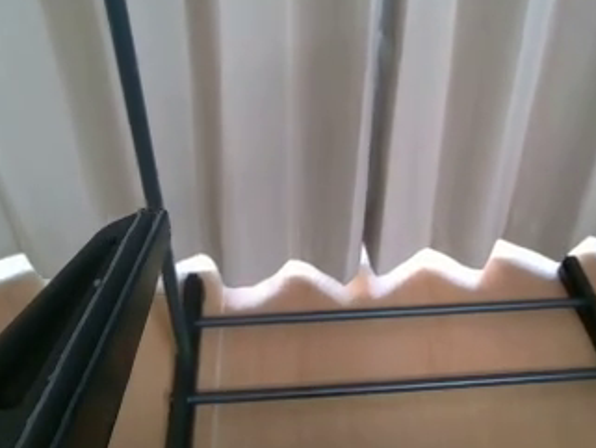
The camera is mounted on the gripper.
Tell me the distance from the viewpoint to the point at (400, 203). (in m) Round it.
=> About 1.08m.
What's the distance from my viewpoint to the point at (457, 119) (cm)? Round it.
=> About 102cm.
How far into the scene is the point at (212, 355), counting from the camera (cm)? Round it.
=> About 107cm.
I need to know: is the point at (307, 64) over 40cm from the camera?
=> Yes.
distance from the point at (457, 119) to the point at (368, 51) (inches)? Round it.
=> About 9in.
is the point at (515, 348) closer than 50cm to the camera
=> No.
